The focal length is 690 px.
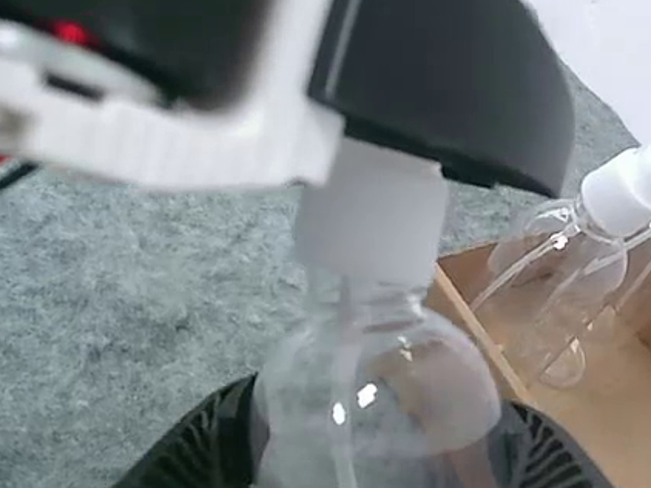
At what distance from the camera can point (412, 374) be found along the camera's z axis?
10.3 centimetres

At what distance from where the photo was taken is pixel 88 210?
285mm

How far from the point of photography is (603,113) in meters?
0.507

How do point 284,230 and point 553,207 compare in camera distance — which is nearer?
point 553,207

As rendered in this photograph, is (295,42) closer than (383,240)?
Yes

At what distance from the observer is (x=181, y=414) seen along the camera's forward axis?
9.47 inches

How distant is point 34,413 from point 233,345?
70 millimetres

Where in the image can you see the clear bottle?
(378, 372)

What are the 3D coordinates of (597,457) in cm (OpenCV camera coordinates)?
(11.8, 9.3, 29.2)

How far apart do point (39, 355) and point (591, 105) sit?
1.379 ft

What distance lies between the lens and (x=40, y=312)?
250 mm

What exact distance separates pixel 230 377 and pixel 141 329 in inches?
1.42

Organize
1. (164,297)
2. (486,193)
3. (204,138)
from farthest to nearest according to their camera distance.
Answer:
(486,193) → (164,297) → (204,138)

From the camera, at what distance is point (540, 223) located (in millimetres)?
232

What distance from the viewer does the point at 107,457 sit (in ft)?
0.734

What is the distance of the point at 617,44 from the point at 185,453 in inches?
19.53

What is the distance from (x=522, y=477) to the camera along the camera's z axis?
0.323ft

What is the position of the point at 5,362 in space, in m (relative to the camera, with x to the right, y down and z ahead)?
(-0.102, 0.038, 0.234)
